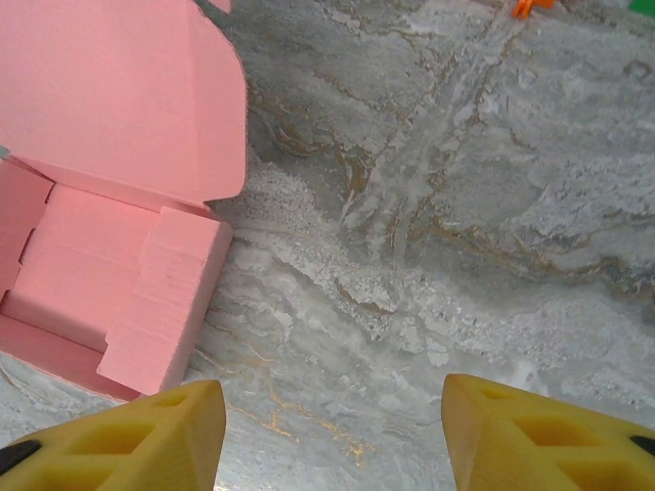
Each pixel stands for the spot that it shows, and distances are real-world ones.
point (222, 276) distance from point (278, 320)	1.9 inches
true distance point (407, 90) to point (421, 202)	3.0 inches
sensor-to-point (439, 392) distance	8.7 inches
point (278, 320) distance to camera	9.6 inches
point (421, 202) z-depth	9.6 inches
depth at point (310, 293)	9.6 inches
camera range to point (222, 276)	10.1 inches
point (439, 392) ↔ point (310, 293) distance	3.7 inches
